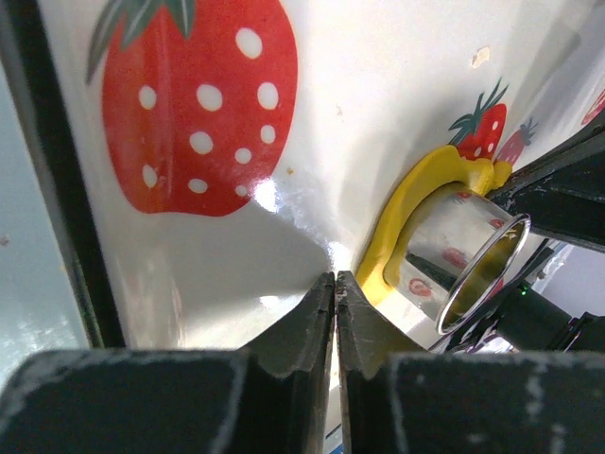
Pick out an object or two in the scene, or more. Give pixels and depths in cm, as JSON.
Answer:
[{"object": "dough", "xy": [401, 208], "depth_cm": 15.3}, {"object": "cutter", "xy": [465, 257], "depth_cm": 14.5}]

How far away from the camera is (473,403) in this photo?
0.102 ft

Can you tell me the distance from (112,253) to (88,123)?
0.095ft

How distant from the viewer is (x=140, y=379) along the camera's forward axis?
35 millimetres

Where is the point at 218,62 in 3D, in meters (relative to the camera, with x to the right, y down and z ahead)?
(-0.016, -0.031, 0.079)

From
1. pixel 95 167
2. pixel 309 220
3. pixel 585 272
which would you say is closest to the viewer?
pixel 95 167

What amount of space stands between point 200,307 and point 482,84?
0.130m

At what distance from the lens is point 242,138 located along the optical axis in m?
0.093

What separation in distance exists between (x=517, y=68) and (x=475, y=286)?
95 millimetres

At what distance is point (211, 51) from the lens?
77 millimetres

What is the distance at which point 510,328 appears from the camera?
407mm

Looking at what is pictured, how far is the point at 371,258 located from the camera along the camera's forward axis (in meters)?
0.161

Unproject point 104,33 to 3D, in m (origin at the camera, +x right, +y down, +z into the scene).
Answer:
(-0.030, -0.030, 0.065)

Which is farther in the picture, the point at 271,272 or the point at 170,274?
the point at 271,272

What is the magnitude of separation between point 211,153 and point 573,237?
184mm

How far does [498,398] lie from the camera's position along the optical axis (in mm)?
31

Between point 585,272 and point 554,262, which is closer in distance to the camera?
point 554,262

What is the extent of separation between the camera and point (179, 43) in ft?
0.240
